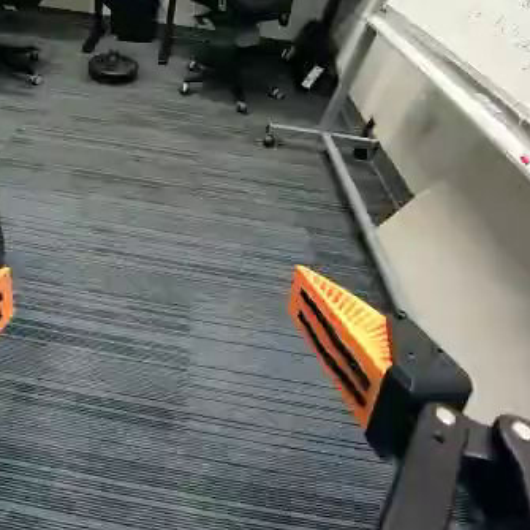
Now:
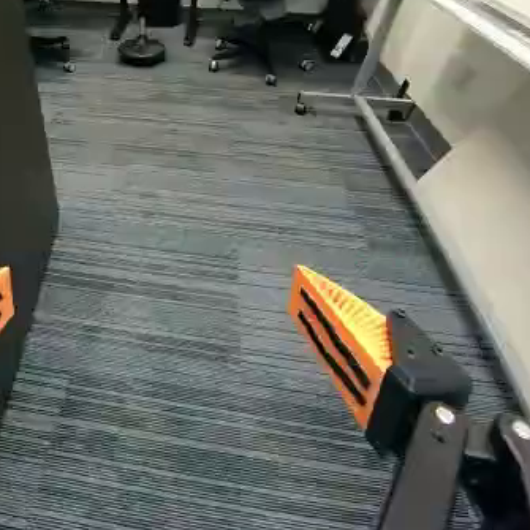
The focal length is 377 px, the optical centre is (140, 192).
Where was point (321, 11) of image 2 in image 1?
[295, 39]
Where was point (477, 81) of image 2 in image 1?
[439, 131]
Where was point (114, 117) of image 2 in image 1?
[77, 139]
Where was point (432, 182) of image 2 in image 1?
[391, 230]
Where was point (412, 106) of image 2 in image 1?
[376, 146]
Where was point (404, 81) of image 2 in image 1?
[370, 120]
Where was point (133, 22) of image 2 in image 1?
[107, 36]
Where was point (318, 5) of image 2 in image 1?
[292, 33]
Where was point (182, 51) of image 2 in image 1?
[155, 69]
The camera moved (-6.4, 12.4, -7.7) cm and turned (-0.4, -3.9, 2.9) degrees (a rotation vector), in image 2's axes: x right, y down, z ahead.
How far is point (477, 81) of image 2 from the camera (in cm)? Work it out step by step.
In image 1: (439, 131)
Lens distortion: small
Corrected for the turn = (439, 131) rotated by (0.4, 3.9, -2.9) degrees = (480, 108)
Parallax in y = 108 - 81 = 27 px
Pixels from centre = 108 - 192 = -84 px
Depth = (focal length * move down - pixels from centre * move ahead) / parallax = (377 * 12.4 - (-84) * (-7.7)) / 27 = (4674.8 - 646.8) / 27 = 4028 / 27 = 149.2 cm
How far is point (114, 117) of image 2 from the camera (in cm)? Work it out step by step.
In image 1: (77, 139)
Lens distortion: small
Corrected for the turn = (77, 139) rotated by (0.4, 3.9, -2.9) degrees = (100, 139)
Parallax in y = 139 - 117 = 22 px
Pixels from centre = 139 - 192 = -53 px
Depth = (focal length * move down - pixels from centre * move ahead) / parallax = (377 * 12.4 - (-53) * (-7.7)) / 22 = (4674.8 - 408.1) / 22 = 4266.7 / 22 = 193.9 cm
